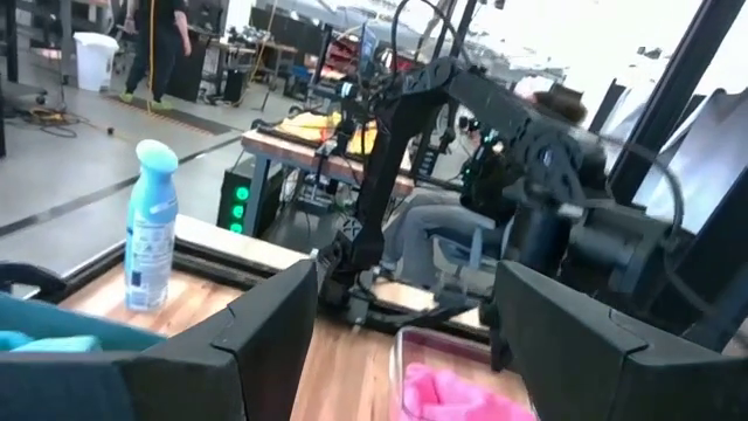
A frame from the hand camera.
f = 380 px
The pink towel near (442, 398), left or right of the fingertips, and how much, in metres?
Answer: 0.073 metres to the right
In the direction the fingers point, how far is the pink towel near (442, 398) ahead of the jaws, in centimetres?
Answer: 27.3 centimetres
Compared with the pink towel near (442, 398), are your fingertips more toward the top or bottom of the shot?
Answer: top
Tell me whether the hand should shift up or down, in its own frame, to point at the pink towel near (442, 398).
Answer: down
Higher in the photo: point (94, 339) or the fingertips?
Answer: the fingertips
